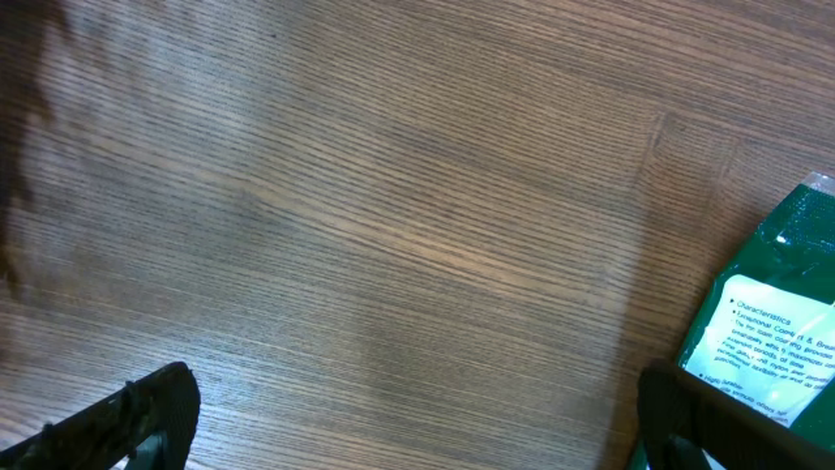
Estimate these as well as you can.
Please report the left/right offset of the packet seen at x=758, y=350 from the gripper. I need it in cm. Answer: Close to 15.4 centimeters right.
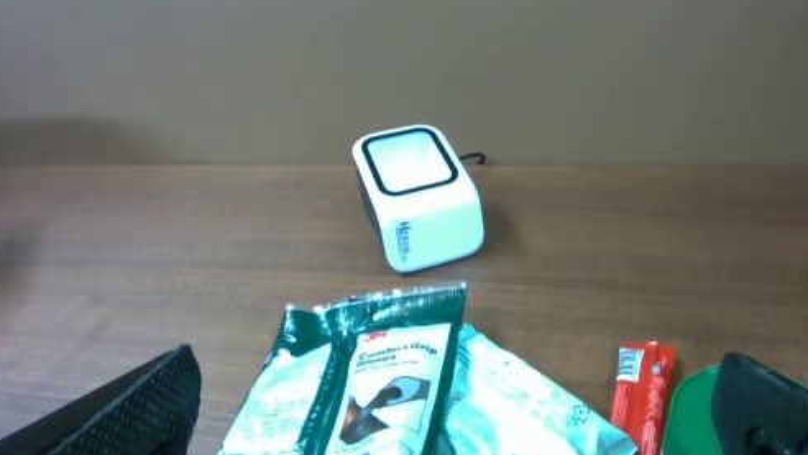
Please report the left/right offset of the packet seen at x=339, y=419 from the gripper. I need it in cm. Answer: Close to 6.4 centimeters left.
